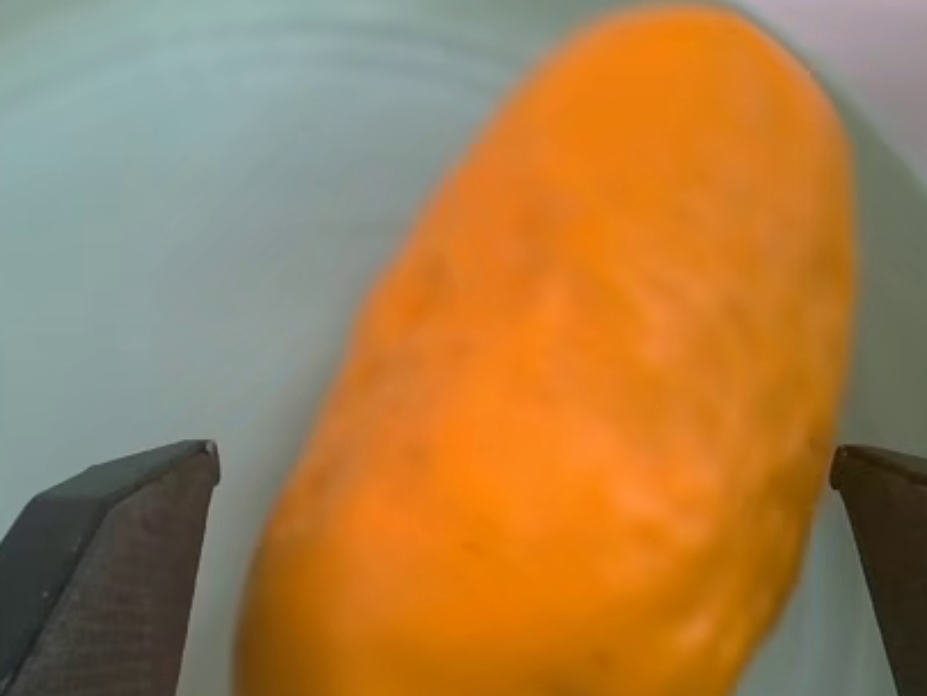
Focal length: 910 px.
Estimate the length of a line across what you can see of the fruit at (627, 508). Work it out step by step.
Physical size ≈ 5.0 cm
Endpoints: (337, 382), (792, 581)
Apparent size = √((792 − 337)² + (581 − 382)²) = 497 px
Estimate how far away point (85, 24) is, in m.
0.145
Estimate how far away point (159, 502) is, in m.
0.086
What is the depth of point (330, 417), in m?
0.092
